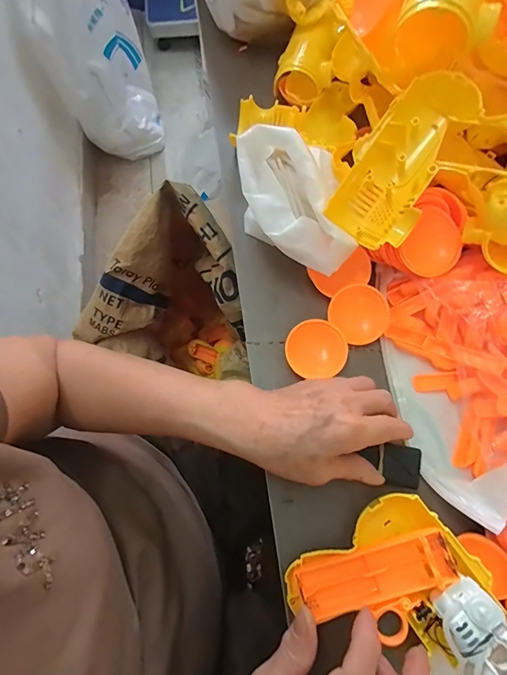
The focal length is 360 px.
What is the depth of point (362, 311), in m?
0.323
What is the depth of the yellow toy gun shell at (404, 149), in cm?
29.0
